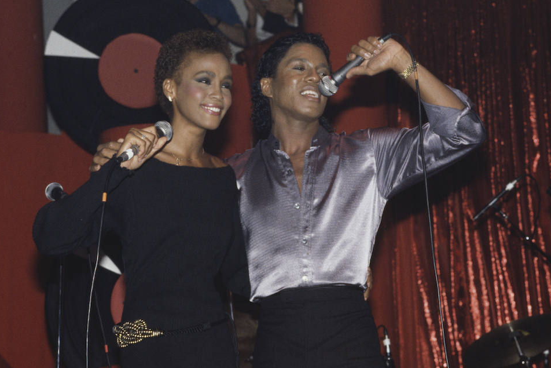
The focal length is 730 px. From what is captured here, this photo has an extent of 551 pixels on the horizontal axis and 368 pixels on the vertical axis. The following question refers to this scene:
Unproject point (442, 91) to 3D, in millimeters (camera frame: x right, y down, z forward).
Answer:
(581, -322, 2538)

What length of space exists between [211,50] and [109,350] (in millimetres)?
1879

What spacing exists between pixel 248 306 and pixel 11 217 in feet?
5.88

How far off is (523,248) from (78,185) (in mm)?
2917

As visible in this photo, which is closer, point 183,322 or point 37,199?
point 183,322

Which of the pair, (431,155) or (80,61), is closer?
(431,155)

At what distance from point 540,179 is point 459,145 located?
2.09m

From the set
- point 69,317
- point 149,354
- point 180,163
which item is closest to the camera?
point 149,354

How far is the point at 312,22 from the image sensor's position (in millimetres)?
4662

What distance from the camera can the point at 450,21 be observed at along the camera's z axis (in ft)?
16.2

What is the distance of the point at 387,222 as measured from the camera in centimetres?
505

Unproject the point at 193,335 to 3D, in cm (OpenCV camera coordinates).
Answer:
(-24, 45, 214)

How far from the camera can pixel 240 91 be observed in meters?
5.10

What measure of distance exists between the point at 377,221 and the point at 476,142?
0.44 m

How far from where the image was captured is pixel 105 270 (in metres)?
3.74

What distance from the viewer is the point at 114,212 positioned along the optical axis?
232cm

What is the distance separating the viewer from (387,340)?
4.06 m

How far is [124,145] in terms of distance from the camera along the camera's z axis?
2164 millimetres

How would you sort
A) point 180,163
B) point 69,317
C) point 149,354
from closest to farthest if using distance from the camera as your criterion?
point 149,354
point 180,163
point 69,317

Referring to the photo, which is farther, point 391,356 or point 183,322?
point 391,356

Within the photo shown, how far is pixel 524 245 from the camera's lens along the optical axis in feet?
14.7

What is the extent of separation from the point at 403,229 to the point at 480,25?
1.45m

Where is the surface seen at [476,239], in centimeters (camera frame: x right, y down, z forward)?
(129, 36, 470)
